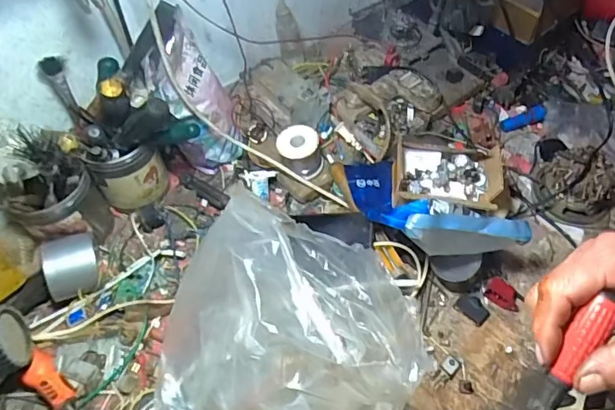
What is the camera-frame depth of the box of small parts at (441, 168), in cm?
58.0
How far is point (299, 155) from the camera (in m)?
0.59
